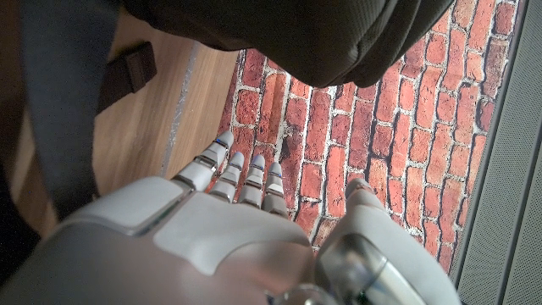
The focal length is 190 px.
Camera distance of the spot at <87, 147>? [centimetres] 8.0 centimetres
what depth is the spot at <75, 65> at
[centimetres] 7.2 centimetres
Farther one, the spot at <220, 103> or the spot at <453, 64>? the spot at <453, 64>
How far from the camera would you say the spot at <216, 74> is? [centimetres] 36.4 centimetres
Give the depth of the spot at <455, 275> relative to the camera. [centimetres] 118.1 centimetres
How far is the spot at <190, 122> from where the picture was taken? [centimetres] 29.9 centimetres
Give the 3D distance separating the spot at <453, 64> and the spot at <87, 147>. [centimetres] 85.7 centimetres
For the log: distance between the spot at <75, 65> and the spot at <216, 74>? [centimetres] 31.7 centimetres
